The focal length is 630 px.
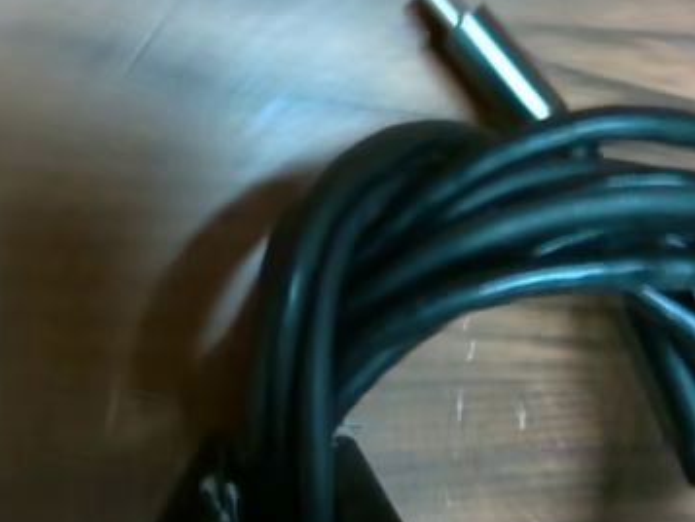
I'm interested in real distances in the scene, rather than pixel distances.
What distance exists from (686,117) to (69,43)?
0.314ft

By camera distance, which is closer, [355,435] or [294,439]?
[294,439]

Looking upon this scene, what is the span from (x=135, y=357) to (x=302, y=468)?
3.3 centimetres

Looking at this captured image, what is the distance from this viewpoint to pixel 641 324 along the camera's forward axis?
0.112 metres

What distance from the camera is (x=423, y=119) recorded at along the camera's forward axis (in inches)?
4.19

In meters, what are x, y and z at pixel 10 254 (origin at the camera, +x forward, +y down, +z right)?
(0.088, -0.001, -0.049)

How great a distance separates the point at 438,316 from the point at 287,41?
0.048 m

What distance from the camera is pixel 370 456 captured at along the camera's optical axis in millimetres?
109

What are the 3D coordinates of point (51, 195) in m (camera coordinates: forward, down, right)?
(0.089, -0.010, -0.043)

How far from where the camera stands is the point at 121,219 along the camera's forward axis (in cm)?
9.2

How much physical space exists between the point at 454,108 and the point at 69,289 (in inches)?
2.70

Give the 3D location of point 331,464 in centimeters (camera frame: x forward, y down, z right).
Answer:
(8.1, 2.6, -0.2)

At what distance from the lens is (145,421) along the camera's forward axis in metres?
0.096

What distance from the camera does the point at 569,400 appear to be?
121mm

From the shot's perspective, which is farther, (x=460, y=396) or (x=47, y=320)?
(x=460, y=396)

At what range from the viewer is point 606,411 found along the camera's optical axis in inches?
4.89

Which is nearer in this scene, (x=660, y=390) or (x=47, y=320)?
(x=47, y=320)

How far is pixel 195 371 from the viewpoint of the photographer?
0.322ft

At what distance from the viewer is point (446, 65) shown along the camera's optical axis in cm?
10.7

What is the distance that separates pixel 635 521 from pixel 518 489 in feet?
0.091

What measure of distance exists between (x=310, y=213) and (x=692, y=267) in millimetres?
55
